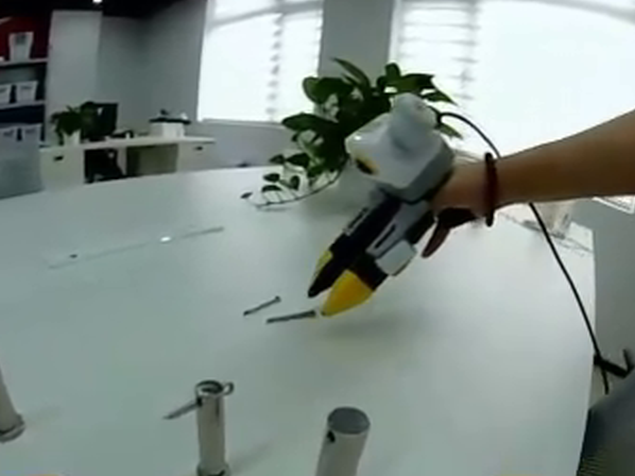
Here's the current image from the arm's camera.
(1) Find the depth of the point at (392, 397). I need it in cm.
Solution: about 27.8 centimeters
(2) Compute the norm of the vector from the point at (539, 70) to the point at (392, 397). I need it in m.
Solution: about 2.460 meters
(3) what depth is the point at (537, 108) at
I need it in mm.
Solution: about 2063 millimeters
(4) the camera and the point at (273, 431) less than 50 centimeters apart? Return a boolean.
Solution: true
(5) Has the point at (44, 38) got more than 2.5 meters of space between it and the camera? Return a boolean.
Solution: true
